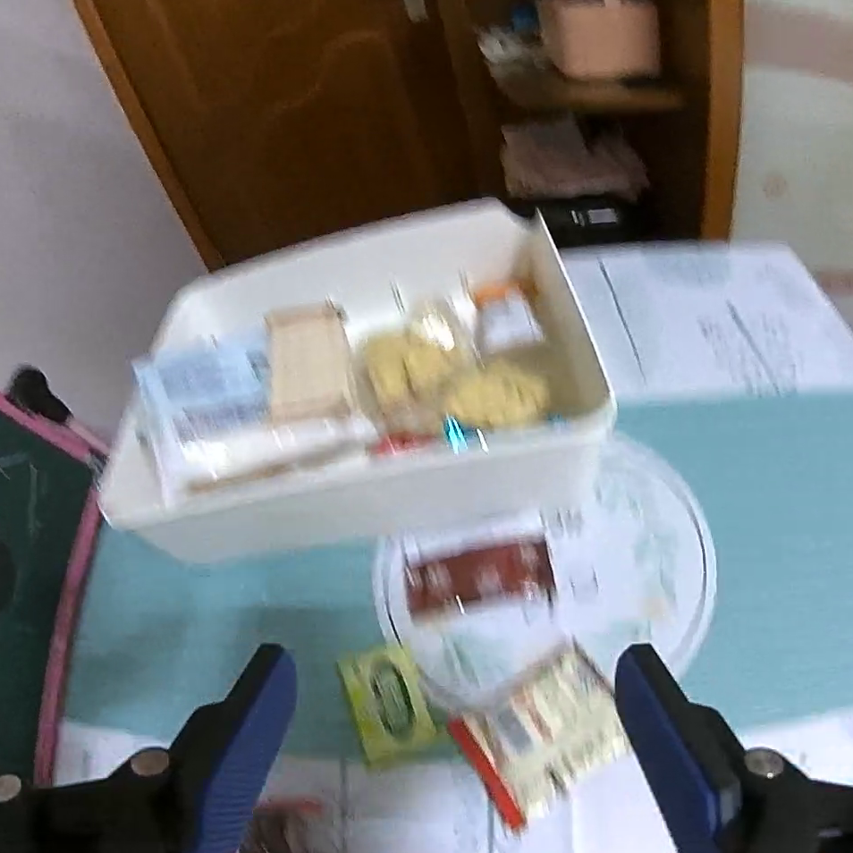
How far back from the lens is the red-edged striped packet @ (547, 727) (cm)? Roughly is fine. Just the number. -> 25
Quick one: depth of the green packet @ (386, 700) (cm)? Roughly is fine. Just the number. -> 27
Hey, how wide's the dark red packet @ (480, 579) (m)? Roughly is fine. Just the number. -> 0.04
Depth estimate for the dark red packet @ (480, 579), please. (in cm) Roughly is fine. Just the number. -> 31
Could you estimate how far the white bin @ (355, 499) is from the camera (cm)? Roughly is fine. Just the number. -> 29
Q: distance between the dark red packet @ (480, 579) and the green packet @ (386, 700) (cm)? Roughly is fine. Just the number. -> 9
